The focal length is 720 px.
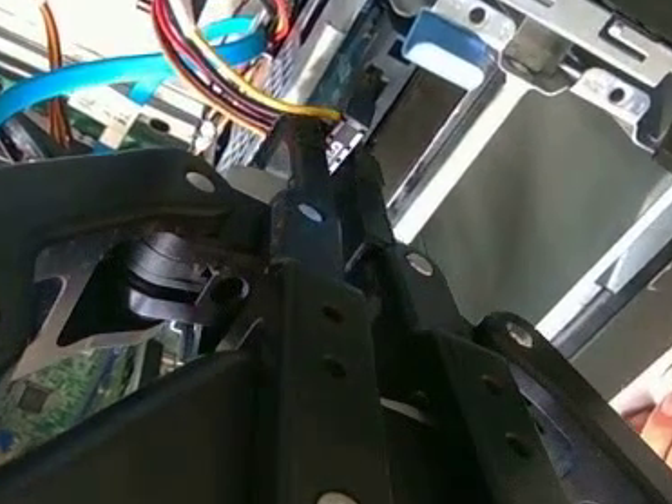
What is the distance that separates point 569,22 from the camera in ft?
0.437

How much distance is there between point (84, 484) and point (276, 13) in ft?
0.567

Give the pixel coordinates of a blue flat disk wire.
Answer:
[38,87]

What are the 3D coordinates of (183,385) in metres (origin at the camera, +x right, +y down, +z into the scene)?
(-0.017, 0.014, 0.078)

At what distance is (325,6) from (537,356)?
0.099m

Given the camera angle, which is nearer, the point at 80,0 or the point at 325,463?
the point at 325,463

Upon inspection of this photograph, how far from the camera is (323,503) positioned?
0.066 m

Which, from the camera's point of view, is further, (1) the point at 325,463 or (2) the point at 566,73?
(2) the point at 566,73

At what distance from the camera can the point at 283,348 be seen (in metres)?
0.082

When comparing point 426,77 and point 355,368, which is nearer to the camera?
point 355,368

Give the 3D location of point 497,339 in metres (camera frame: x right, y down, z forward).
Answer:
(0.025, 0.014, 0.118)

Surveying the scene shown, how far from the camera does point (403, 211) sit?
17.4cm

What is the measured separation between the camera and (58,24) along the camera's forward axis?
0.290 meters

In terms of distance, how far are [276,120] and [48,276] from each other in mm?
77

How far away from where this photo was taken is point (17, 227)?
0.081m

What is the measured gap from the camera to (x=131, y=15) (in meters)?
0.291

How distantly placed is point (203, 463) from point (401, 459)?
2.6 centimetres

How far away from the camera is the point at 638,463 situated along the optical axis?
0.339 ft
